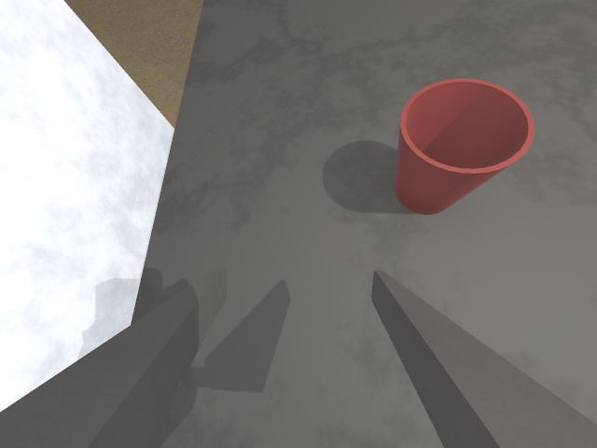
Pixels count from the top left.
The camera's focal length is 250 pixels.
- Which is closer to the camera if you compare the spot at (410, 27) and the cup at (457, 139)?
= cup at (457, 139)
- Compute the depth of the spot at (283, 103) in camera coordinates. Answer in cm.
= 29
- How far is the spot at (237, 414) from me, looking through this camera? Answer in cm.
= 18
- How far is the spot at (202, 32) from where the picture was taken? Answer in cm.
= 37
- quick q: the spot at (220, 154) under 60 cm from the cam?
= Yes.
- Tell me if the spot at (56, 18) is nearer to the camera than 30 cm.
= No.
